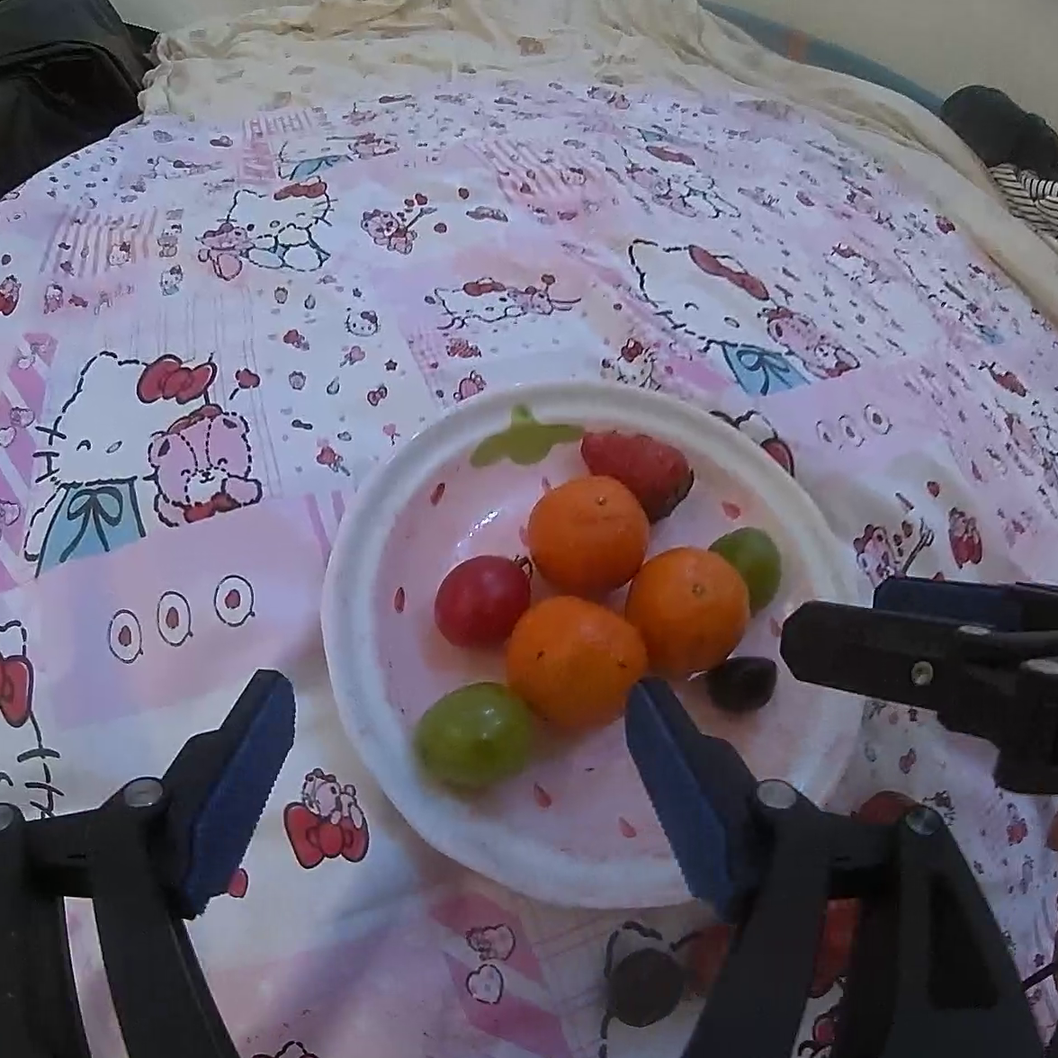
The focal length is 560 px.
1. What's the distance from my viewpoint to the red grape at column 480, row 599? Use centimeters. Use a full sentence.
Seen from the camera, the red grape at column 480, row 599 lies at a depth of 17.2 centimeters.
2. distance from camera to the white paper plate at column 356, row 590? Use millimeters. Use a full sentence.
The range from the camera to the white paper plate at column 356, row 590 is 175 millimeters.
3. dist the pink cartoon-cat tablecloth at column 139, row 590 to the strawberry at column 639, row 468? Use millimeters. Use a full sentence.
A string stretched from the pink cartoon-cat tablecloth at column 139, row 590 to the strawberry at column 639, row 468 would measure 188 millimeters.
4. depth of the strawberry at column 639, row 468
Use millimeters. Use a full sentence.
From the lens, the strawberry at column 639, row 468 is about 201 millimeters away.
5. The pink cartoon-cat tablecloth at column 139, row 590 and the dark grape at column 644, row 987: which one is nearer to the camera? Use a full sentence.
Out of the pink cartoon-cat tablecloth at column 139, row 590 and the dark grape at column 644, row 987, closest to the camera is the dark grape.
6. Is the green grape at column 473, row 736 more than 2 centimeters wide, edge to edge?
Yes.
